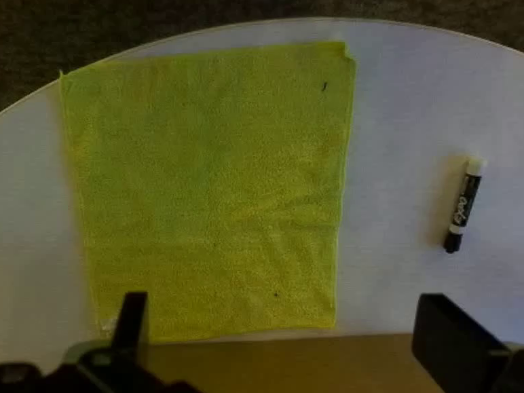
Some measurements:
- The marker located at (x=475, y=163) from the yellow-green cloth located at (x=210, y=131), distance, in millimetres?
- 314 millimetres
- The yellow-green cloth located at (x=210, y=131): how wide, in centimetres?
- 31.8 centimetres
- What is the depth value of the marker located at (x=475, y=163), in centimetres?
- 58.4 centimetres
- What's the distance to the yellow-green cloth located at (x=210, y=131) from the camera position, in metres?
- 0.561 metres
